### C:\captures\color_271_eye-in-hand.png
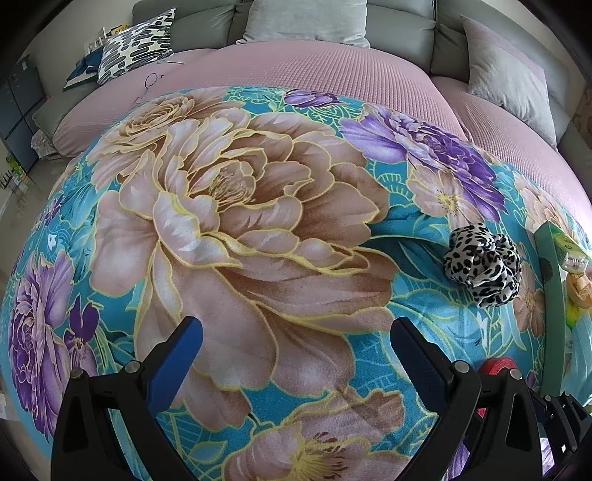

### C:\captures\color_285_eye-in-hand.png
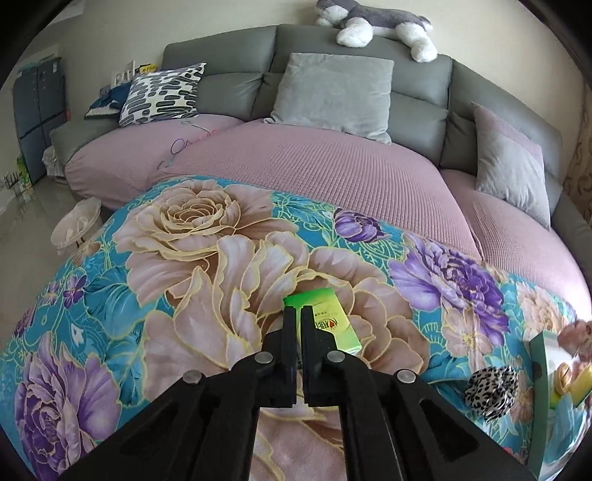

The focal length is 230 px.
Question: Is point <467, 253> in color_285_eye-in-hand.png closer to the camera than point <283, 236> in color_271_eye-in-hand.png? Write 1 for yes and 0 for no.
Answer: 0

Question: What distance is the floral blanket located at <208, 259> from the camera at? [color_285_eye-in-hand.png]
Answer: 9.1 in

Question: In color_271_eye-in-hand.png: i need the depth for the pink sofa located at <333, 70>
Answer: 12.0 in

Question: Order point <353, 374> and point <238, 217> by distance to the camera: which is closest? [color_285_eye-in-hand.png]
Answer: point <353, 374>

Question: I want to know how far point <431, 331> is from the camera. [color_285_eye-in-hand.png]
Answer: 7.7 in

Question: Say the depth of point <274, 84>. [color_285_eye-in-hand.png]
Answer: 29.8 in

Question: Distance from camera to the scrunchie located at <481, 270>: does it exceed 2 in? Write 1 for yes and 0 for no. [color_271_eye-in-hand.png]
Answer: 1

